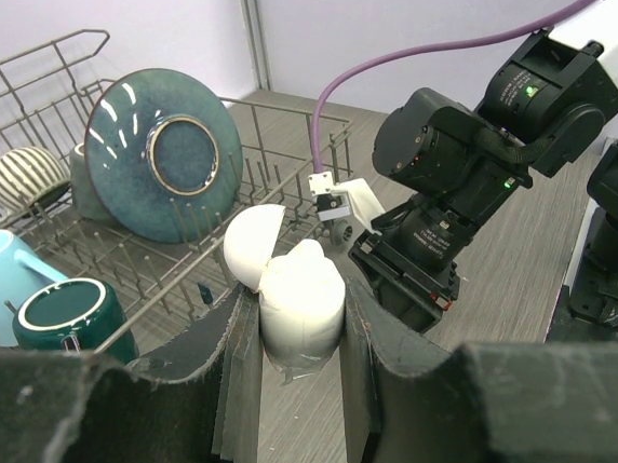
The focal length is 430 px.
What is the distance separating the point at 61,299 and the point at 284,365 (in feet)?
1.063

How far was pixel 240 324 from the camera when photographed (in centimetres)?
9.7

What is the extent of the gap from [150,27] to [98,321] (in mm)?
611

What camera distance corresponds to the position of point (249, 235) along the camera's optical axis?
0.121m

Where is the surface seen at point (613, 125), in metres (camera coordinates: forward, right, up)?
(0.675, 0.491, 0.171)

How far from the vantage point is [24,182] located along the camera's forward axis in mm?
572

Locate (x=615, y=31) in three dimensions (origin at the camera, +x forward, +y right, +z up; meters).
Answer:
(0.268, 0.196, 0.128)

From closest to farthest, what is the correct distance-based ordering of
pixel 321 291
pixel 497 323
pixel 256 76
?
pixel 321 291, pixel 497 323, pixel 256 76

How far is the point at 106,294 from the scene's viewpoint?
0.376 meters

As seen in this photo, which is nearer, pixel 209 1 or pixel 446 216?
pixel 446 216

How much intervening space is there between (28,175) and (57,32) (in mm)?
235

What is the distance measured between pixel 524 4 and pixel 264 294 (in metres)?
0.721

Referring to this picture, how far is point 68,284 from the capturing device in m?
0.386

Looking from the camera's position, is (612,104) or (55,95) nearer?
(612,104)

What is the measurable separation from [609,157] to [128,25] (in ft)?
2.430

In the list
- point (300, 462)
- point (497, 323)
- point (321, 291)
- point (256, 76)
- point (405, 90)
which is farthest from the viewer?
point (256, 76)

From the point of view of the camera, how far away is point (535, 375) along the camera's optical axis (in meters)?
0.033

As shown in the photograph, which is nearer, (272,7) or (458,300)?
(458,300)

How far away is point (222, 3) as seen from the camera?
87.5 centimetres

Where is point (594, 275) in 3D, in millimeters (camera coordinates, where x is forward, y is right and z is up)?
(468, 320, -50)

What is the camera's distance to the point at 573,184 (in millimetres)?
614

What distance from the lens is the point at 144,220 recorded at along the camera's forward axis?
0.482m

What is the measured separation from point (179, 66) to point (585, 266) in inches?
30.29
